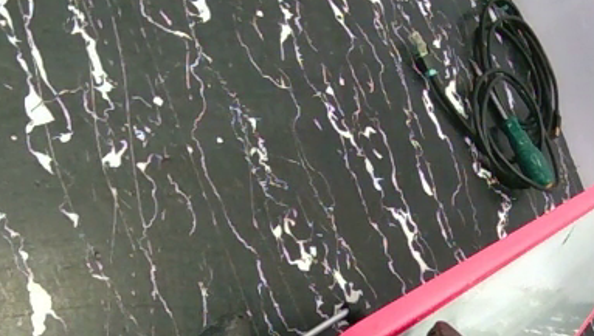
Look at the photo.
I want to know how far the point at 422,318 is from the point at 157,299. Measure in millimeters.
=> 273 millimeters
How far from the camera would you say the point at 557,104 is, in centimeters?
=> 84.2 centimeters
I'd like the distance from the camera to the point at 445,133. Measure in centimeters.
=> 66.6 centimeters
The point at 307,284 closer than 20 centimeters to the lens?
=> no
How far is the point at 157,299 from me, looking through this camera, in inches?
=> 15.4 inches
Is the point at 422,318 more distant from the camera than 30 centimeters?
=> no
